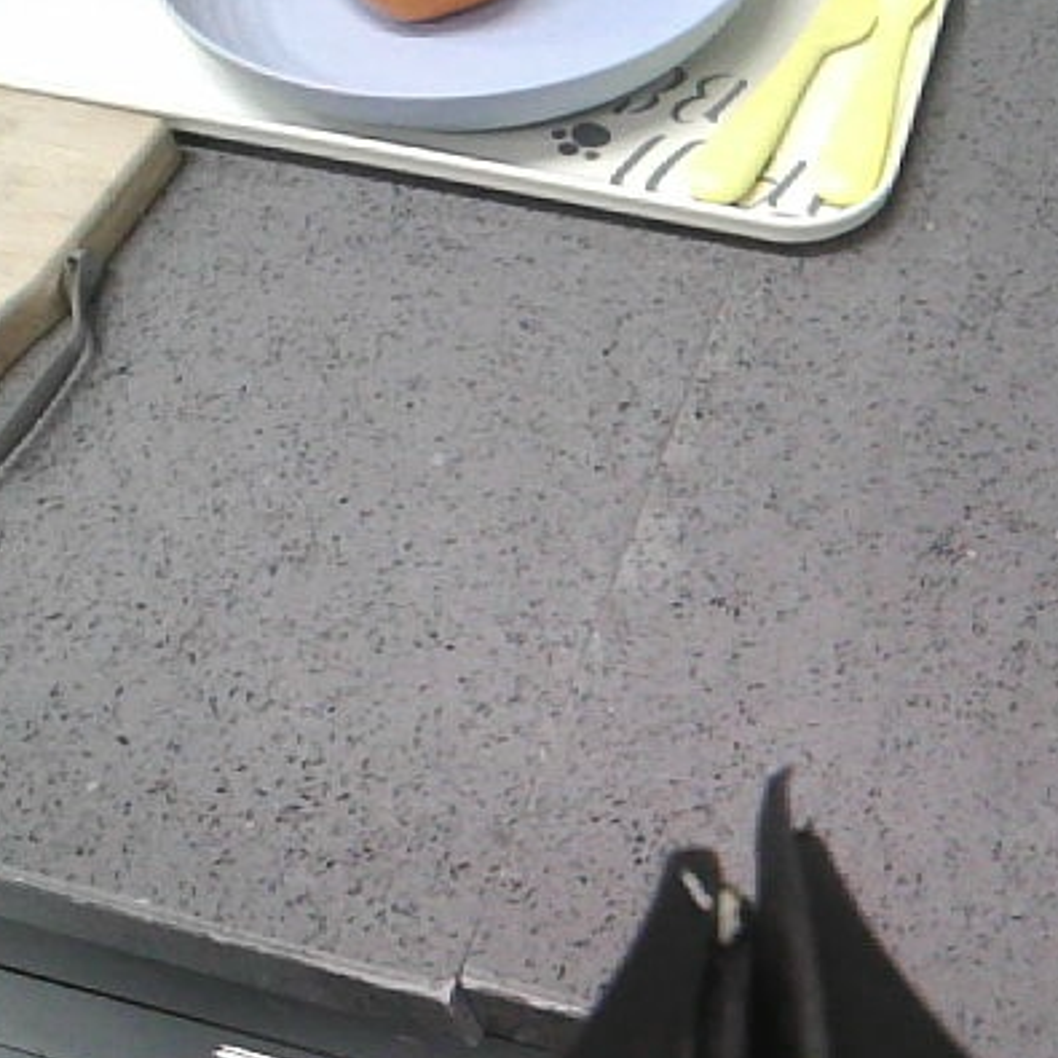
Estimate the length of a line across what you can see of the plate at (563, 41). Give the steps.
True size ≈ 15.5 cm
Edge pixels: (210, 52), (692, 52)
Apparent size = 692 - 210 = 482 px
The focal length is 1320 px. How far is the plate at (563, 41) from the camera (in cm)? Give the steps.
Depth = focal length · true size / apparent size = 1320 · 15.5 / 482 = 42.4 cm
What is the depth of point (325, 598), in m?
0.348
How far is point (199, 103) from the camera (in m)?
0.460
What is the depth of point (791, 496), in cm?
36.8
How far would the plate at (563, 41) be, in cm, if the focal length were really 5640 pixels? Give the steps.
Depth = focal length · true size / apparent size = 5640 · 15.5 / 482 = 181.4 cm
